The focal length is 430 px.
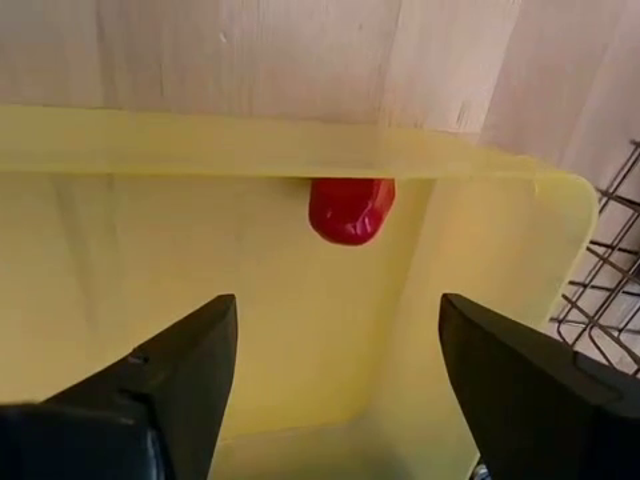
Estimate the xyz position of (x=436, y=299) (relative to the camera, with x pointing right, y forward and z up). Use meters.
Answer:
(0.054, 0.203, -0.028)

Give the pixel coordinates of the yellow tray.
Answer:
(206, 140)

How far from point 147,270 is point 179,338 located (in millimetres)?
102

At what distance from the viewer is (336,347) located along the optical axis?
22.2cm

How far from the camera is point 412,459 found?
22.4 cm

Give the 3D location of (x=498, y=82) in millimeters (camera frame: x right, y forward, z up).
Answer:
(72, 177, 64)

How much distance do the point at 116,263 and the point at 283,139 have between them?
83mm

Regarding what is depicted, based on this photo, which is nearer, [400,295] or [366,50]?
[366,50]

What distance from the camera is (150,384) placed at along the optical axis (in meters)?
0.06

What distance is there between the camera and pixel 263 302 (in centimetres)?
19.4

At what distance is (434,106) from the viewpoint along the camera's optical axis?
0.570 feet

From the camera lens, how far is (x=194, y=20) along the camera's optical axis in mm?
134

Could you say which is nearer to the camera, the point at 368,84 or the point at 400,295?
the point at 368,84

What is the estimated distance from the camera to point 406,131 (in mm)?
173

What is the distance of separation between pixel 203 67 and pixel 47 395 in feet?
0.51

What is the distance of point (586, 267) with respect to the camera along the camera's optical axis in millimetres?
249

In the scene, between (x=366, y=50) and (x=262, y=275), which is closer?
(x=366, y=50)

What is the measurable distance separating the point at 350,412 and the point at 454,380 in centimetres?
16.7
